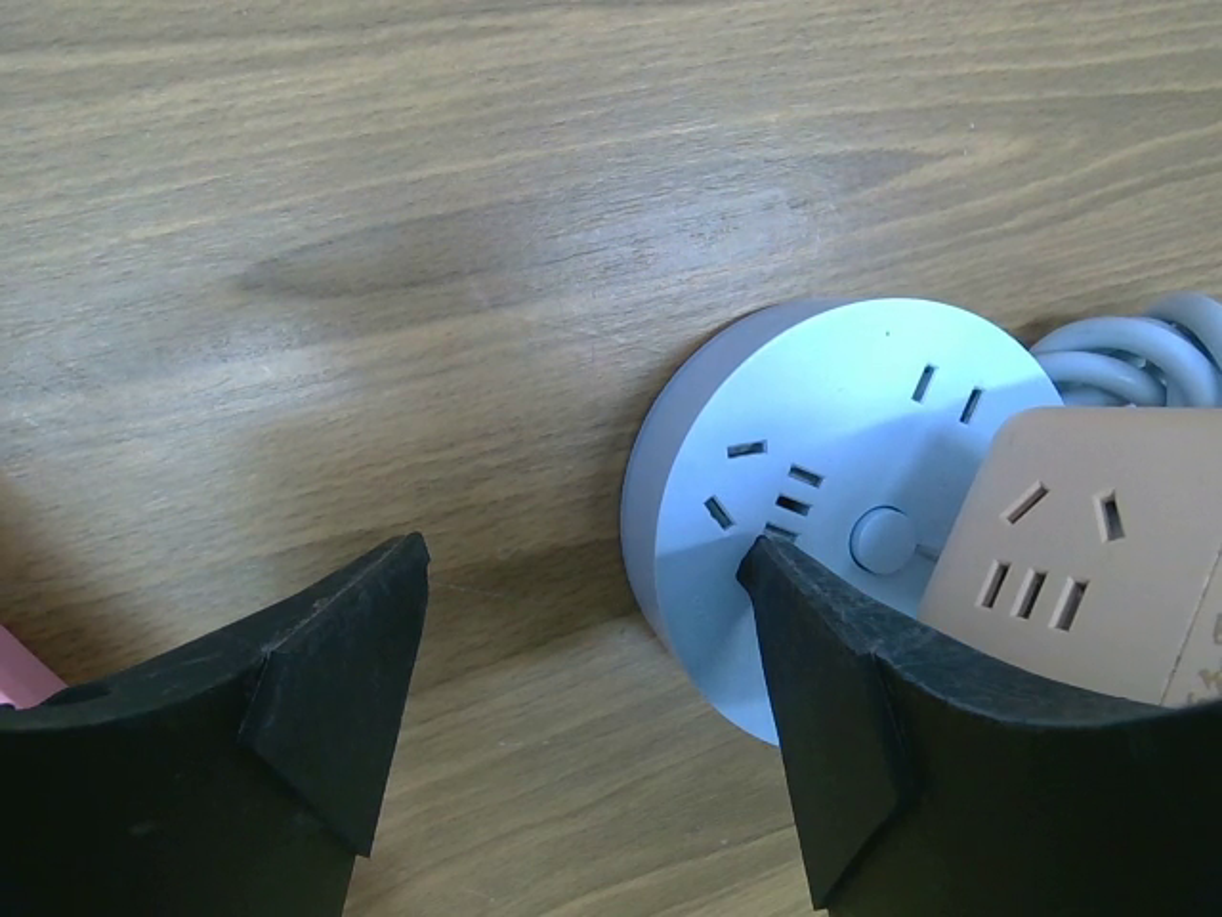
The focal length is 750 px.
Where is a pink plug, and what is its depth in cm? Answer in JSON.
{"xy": [27, 682], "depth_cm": 12.6}
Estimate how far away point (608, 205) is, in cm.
16.0
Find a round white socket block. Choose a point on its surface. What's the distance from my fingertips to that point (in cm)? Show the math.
Where the fingertips would meet: at (586, 550), depth: about 14.9 cm
Round white socket block: at (829, 428), depth: about 14.9 cm
Forward = object depth - fingertip depth = 14.9 - 14.9 = 0.0 cm
Right of the fingertips: about 4.8 cm
Down from the fingertips: about -2.4 cm
Distance = sqrt(forward^2 + right^2 + down^2) = sqrt(0.0^2 + 4.8^2 + (-2.4)^2) = 5.4 cm
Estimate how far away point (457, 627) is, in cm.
16.7
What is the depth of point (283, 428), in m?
0.150
